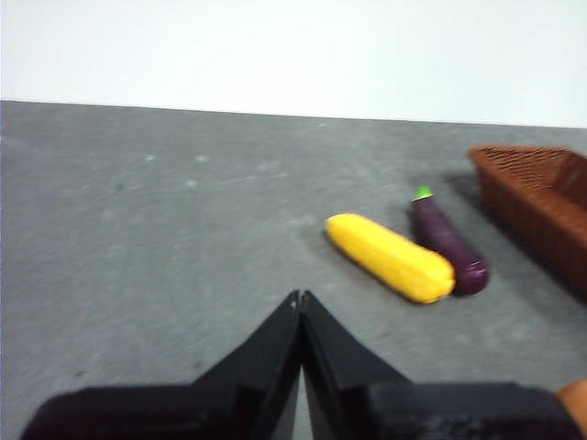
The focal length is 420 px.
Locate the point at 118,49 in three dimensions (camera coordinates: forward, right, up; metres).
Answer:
(0.619, -0.268, 0.252)

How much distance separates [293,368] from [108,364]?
0.211m

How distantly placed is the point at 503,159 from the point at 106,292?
50.7 cm

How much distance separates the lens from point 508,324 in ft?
1.168

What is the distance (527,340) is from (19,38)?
28.30 inches

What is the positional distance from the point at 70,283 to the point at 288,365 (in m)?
0.290

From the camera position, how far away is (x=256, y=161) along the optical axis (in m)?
0.565

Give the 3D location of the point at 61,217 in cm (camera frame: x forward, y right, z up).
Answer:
(40.1, -22.8, 0.3)

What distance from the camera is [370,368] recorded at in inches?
3.31

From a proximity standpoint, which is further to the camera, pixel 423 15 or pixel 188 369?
pixel 423 15

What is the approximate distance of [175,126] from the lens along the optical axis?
0.631 meters

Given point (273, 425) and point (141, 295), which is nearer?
point (273, 425)

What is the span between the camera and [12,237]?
36.6 centimetres

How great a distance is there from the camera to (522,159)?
22.60 inches

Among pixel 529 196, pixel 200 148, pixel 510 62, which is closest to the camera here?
pixel 529 196

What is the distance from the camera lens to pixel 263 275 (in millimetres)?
369

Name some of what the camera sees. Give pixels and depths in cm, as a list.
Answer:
- yellow vegetable [390, 257]: 36.5 cm

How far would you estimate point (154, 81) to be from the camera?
655 mm
